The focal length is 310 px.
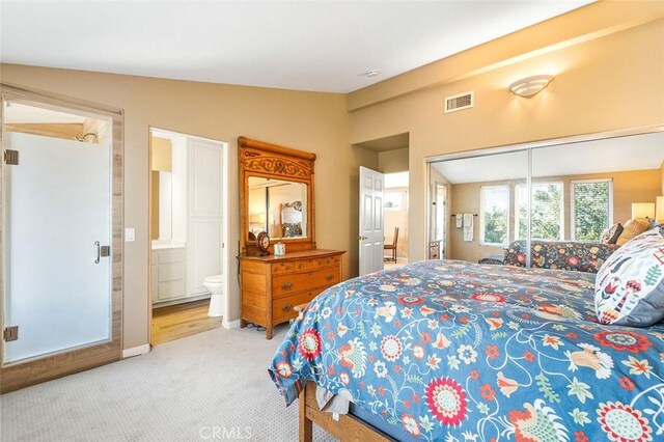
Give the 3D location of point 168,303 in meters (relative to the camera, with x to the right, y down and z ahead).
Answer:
(-2.34, 1.18, 4.39)

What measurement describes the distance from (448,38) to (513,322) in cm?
298

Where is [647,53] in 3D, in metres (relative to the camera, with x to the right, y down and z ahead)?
(2.69, -1.42, 2.61)

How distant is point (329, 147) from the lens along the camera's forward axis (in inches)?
180

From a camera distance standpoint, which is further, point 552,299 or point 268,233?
point 268,233

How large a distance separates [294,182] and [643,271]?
350 cm

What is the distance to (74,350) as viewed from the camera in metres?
2.49

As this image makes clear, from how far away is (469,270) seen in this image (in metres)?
2.13

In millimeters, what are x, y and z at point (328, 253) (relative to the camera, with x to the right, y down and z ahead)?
(-46, 410, 3854)

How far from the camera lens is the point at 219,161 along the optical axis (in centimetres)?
488

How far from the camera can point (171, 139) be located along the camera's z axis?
4754 mm

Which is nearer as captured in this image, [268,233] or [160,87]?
[160,87]

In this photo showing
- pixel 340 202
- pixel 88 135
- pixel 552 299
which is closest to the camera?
pixel 552 299

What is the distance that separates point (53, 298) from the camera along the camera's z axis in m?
2.43

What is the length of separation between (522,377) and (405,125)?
3731 millimetres

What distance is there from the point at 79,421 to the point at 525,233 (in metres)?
4.06

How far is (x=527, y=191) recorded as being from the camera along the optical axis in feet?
10.8

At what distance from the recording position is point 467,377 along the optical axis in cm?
106

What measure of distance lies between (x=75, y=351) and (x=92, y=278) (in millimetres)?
581

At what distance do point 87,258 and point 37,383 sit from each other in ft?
3.12

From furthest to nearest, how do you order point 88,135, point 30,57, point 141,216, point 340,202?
1. point 340,202
2. point 88,135
3. point 141,216
4. point 30,57

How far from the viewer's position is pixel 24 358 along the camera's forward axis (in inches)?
90.0

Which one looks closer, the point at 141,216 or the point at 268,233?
the point at 141,216
